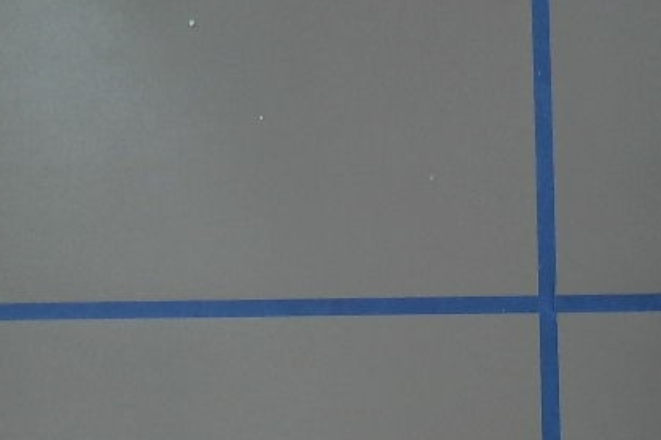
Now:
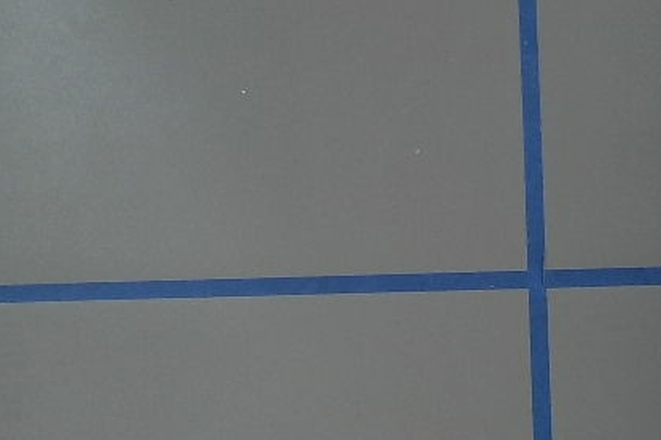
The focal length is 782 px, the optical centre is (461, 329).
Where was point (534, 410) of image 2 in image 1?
[543, 433]
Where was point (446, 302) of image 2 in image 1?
[458, 325]
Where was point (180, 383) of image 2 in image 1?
[195, 402]
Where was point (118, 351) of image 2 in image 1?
[135, 369]
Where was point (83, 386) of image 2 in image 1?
[100, 404]
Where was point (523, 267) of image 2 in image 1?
[534, 291]
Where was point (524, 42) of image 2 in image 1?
[538, 71]
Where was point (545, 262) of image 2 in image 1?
[556, 287]
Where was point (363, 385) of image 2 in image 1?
[376, 406]
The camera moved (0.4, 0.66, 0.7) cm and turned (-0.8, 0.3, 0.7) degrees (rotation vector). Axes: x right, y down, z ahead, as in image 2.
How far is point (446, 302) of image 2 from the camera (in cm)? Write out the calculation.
Match in image 1: (458, 325)
Lens distortion: small
Without the rotation = (458, 325) rotated by (0.8, -0.3, -0.7) degrees = (454, 314)
Disparity in y = 314 - 302 = 12 px
Pixels from centre = 314 - 329 = -15 px
Depth = (focal length * move down - pixels from centre * move ahead) / disparity = (782 * 0.66 - (-15) * 0.7) / 12 = (516.12 - (-10.5)) / 12 = 526.62 / 12 = 43.9 cm
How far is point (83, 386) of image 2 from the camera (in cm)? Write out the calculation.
Match in image 1: (100, 404)
Lens distortion: small
Without the rotation = (100, 404) rotated by (0.8, -0.3, -0.7) degrees = (96, 398)
Disparity in x = 96 - 83 = 13 px
Pixels from centre = 96 - 461 = -365 px
Depth = (focal length * move right - pixels from centre * move ahead) / disparity = (782 * 0.4 - (-365) * 0.7) / 13 = (312.8 - (-255.5)) / 13 = 568.3 / 13 = 43.7 cm
